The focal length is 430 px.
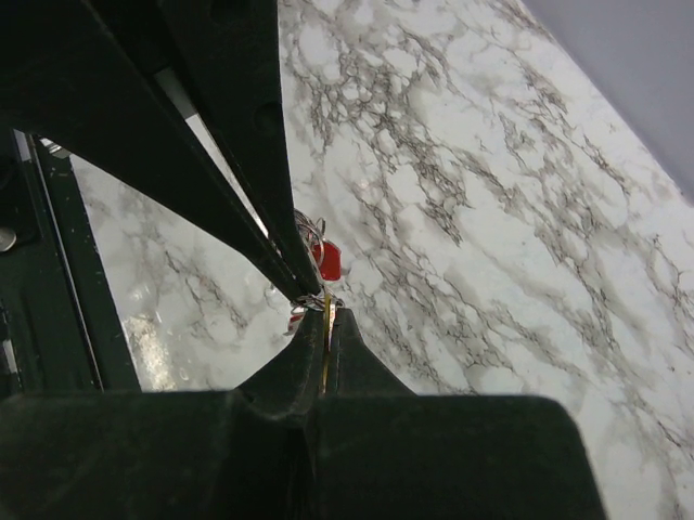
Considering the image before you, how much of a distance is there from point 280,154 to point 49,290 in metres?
0.452

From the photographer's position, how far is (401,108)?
57.8cm

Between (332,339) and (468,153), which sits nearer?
(332,339)

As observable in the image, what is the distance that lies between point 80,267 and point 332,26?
18.65 inches

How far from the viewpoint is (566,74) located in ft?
2.071

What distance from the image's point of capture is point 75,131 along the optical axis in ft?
0.256

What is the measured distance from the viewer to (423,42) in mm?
629

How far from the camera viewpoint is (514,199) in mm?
539

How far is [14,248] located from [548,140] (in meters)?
0.666

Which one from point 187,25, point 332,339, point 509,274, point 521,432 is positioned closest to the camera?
point 521,432

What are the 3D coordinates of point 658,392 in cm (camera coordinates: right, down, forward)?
(33.9, 14.3, 46.2)

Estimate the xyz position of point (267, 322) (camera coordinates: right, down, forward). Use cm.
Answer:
(-8.8, 6.4, 45.4)

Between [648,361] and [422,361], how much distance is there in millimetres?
261

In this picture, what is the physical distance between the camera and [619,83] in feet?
1.974

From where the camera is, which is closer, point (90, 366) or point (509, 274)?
point (90, 366)

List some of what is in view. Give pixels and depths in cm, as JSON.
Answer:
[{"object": "yellow key", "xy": [328, 321], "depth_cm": 13.0}]

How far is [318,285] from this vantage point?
0.160 m

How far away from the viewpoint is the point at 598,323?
0.486 metres
